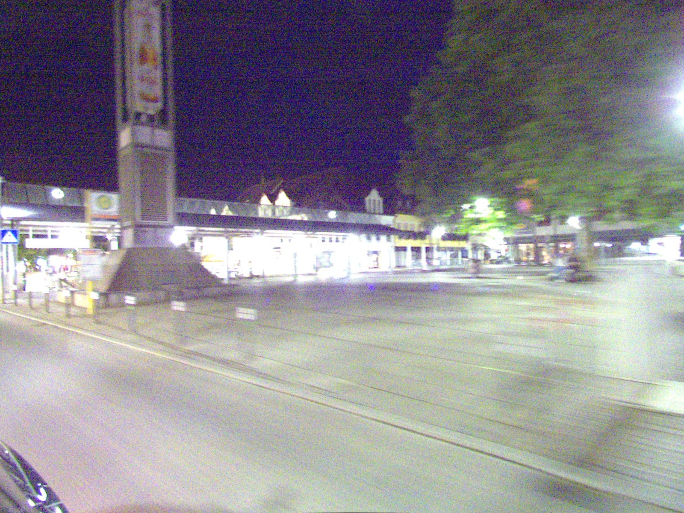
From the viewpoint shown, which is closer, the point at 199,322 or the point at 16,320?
the point at 199,322

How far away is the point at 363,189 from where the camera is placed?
191 ft

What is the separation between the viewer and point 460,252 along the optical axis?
2644 inches

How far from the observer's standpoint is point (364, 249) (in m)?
51.9

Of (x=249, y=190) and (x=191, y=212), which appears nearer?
(x=191, y=212)

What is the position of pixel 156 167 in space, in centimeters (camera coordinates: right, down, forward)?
(-740, -344, 1729)

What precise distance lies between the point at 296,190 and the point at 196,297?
44189 mm

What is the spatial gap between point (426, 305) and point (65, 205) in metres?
20.2

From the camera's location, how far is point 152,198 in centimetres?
1717

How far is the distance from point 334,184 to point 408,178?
102 feet

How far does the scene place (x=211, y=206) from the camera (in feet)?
95.7

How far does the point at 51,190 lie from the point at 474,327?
77.5ft

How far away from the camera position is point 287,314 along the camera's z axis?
11305 mm

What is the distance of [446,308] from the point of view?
455 inches

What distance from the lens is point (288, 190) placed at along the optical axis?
61030 millimetres

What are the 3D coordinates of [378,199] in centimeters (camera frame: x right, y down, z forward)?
(461, -700, 5403)

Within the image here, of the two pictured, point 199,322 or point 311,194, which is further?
point 311,194

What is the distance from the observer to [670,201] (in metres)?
16.0

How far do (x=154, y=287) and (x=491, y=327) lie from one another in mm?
12253

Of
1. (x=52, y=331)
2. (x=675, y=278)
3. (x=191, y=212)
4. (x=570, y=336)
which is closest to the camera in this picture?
(x=570, y=336)

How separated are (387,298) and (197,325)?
706cm

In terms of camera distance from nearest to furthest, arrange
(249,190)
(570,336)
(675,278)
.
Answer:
(570,336) < (675,278) < (249,190)

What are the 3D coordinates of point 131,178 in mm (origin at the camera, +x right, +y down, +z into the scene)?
(-8054, -2883, 16630)
